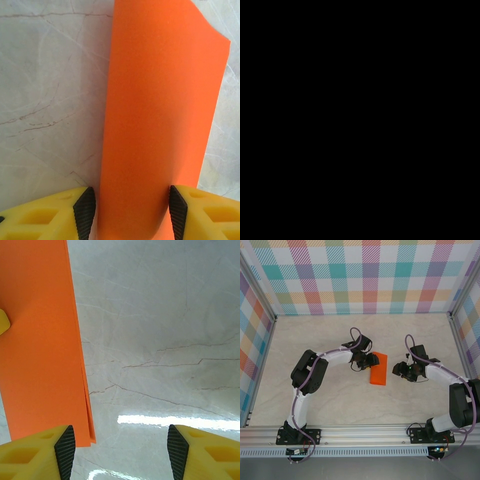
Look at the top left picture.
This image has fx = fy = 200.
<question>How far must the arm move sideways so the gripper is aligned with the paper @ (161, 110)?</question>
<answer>right by 1.4 cm</answer>
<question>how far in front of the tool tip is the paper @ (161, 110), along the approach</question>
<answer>approximately 1.3 cm</answer>
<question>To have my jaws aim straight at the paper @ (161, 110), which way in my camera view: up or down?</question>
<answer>up</answer>
